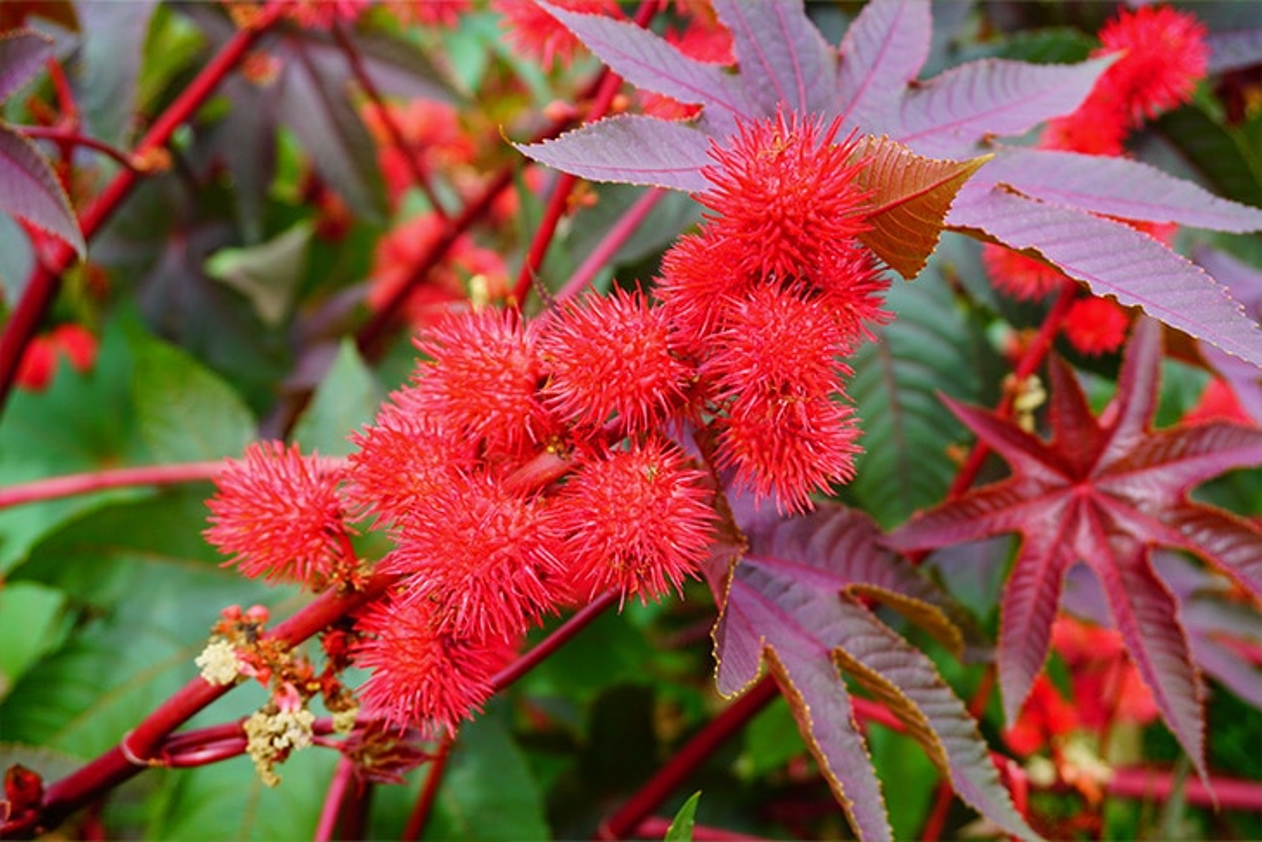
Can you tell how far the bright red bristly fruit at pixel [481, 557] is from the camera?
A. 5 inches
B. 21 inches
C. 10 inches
C.
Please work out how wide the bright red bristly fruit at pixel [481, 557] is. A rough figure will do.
1 inch
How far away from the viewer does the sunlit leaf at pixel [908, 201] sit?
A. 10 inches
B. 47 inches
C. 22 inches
A.
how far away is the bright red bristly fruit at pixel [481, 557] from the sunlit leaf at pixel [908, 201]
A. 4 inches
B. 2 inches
A.
